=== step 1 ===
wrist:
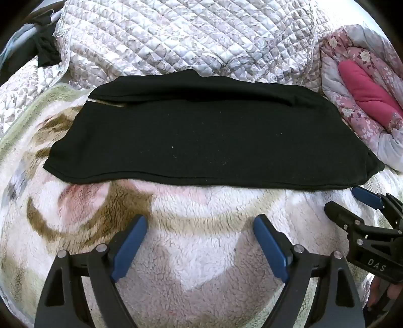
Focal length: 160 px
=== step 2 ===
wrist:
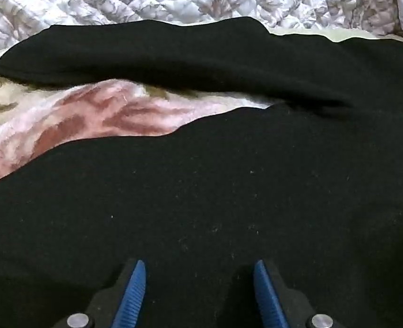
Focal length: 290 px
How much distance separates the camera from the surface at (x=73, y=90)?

About 25.6 centimeters

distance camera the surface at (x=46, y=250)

About 12.1 centimeters

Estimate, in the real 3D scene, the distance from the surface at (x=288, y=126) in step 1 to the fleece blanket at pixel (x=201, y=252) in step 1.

About 20.9 centimeters

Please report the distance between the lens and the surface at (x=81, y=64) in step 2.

About 25.7 centimeters

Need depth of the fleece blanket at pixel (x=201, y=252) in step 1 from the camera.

About 9.8 centimeters

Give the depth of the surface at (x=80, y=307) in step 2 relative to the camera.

About 10.3 centimeters

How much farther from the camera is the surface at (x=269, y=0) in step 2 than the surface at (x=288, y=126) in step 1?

21.7 centimeters

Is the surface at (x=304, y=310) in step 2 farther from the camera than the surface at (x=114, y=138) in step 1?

No

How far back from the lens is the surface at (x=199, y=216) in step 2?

About 14.1 centimeters

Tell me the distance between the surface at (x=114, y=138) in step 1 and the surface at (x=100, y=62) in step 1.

About 32.0 centimeters

